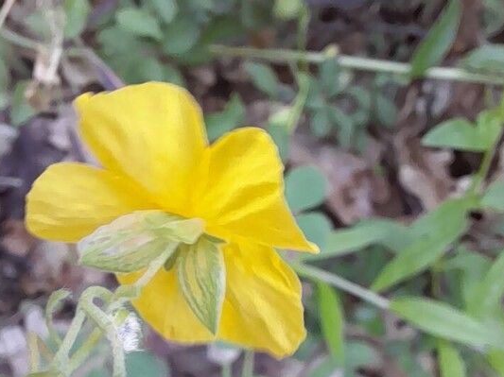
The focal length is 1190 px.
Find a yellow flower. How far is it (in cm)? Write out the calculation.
Pixel: (184, 187)
Edge pixels: (77, 108), (304, 329)
Size in pixels = √((304 - 77)² + (329 - 108)²) = 317 px
Real size ≈ 2.7 cm
Distance from the camera = focal length · real size / size in pixels = 1190 · 2.7 / 317 = 10.1 cm
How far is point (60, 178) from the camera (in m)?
0.103
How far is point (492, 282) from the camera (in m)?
0.151
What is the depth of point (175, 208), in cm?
10.4
